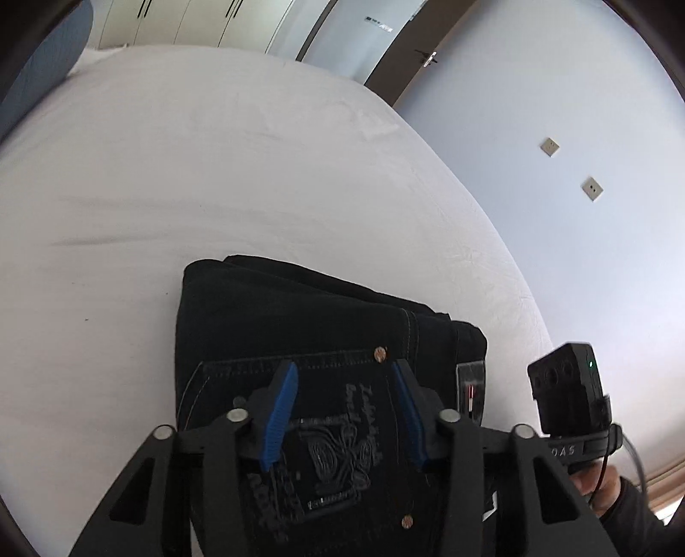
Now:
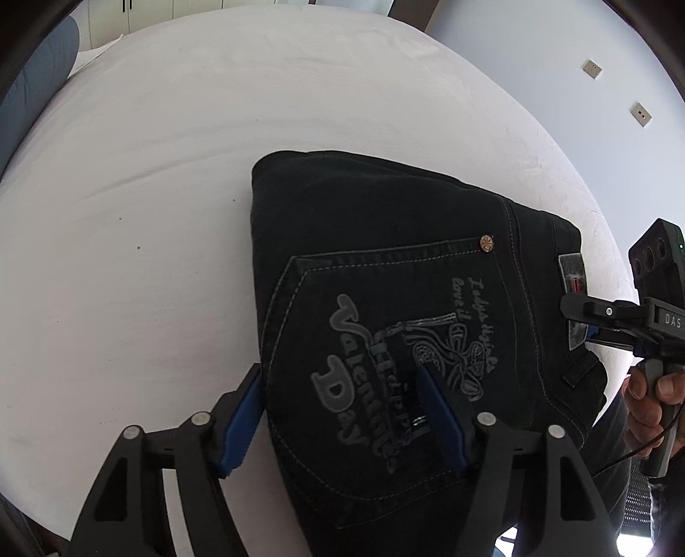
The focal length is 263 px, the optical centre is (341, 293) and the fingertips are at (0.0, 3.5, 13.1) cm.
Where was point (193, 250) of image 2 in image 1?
[130, 335]
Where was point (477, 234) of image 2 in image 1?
[372, 345]
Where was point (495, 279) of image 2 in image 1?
[383, 388]
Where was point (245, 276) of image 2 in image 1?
[168, 368]
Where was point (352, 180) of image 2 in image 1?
[262, 299]
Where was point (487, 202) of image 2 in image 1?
[388, 315]
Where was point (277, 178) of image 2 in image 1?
[200, 289]
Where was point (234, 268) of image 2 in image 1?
[161, 359]
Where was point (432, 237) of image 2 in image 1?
[330, 346]
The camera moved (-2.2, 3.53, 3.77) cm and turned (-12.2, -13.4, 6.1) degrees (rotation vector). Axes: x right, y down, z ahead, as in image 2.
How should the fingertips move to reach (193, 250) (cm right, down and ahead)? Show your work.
In image 1: (130, 335)
Lens distortion: too large to triangulate
Estimated depth ≈ 15.0 cm
Right of the camera ≈ -9.7 cm
Down from the camera ≈ -2.8 cm
From the fingertips = (right, down, depth) − fingertips = (-9.7, -2.8, 15.0) − (0.0, 3.5, 13.1) = (-9.7, -6.3, 1.9) cm
Would the fingertips close on that exact spot? no
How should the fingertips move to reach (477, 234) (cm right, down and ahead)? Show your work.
In image 1: (372, 345)
Lens distortion: too large to triangulate
Estimated depth ≈ 15.6 cm
Right of the camera ≈ 9.1 cm
Down from the camera ≈ -4.0 cm
From the fingertips = (right, down, depth) − fingertips = (9.1, -4.0, 15.6) − (0.0, 3.5, 13.1) = (9.1, -7.5, 2.5) cm
Would the fingertips close on that exact spot? no
